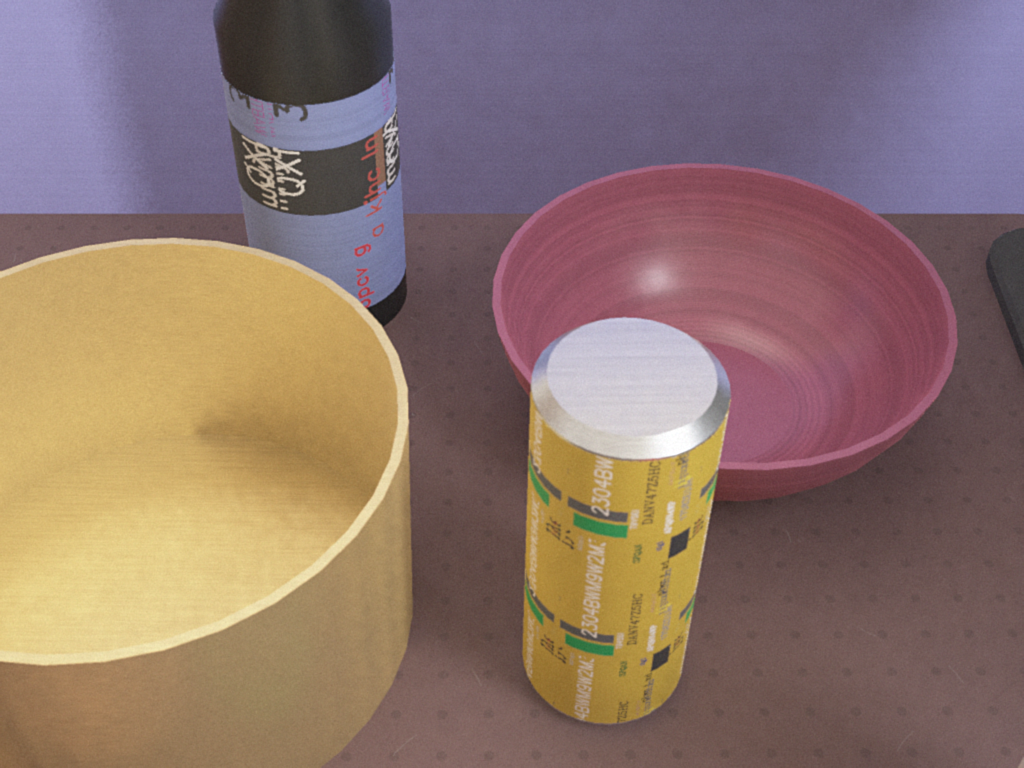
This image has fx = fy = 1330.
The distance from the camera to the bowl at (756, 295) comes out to 55.8 cm.
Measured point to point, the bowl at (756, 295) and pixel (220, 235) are 24.1 cm apart.
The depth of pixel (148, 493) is 49.1 cm.
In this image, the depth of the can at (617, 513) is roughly 35.1 cm.
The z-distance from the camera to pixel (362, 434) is 46.8 cm.
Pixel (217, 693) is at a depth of 35.8 cm.
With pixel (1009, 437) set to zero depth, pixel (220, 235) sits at 8.4 cm.
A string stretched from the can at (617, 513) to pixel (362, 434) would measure 14.3 cm.
